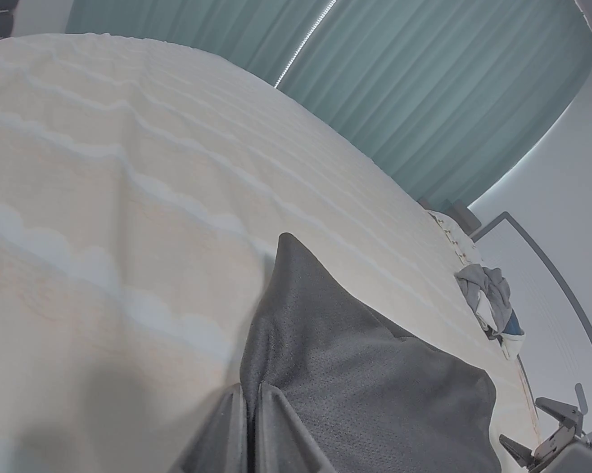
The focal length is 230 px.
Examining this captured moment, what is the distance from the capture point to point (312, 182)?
321mm

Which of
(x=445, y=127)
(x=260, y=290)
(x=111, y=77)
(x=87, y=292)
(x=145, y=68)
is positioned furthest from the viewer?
(x=445, y=127)

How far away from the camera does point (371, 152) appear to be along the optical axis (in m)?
1.59

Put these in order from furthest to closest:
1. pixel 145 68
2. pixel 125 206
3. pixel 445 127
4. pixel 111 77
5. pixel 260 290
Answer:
1. pixel 445 127
2. pixel 145 68
3. pixel 111 77
4. pixel 260 290
5. pixel 125 206

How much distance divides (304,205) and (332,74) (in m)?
1.43

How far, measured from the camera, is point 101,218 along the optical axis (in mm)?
87

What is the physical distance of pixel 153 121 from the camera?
177 mm

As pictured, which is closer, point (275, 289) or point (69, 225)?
point (69, 225)

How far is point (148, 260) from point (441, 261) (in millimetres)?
773

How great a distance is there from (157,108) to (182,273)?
200 mm

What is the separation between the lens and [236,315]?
0.359ft

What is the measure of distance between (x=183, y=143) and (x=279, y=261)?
13.6 cm

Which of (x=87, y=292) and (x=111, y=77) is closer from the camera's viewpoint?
(x=87, y=292)

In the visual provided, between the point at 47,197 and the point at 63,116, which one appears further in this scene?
the point at 63,116

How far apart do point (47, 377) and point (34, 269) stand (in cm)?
4.2

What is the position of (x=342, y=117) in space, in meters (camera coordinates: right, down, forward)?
(0.314, -0.768, 1.455)

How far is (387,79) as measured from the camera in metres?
1.30

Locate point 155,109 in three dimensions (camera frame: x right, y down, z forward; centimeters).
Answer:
(-13.4, -13.6, 19.7)

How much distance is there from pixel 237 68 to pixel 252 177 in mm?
1033

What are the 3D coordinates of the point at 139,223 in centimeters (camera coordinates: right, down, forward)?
(-7.7, -0.9, 10.0)

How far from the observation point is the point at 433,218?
4.916 ft

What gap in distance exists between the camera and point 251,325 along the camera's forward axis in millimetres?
108

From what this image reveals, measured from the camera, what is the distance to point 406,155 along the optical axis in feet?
5.22
